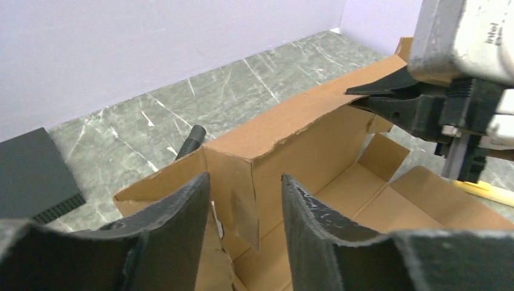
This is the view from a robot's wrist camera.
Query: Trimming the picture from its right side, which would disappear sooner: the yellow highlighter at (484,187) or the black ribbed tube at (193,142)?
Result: the yellow highlighter
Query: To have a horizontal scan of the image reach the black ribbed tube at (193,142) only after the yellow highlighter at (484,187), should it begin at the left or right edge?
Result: right
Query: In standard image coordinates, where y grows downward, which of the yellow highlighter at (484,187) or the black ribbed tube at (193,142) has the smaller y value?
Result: the black ribbed tube
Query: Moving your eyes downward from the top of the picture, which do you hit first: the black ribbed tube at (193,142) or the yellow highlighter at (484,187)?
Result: the black ribbed tube
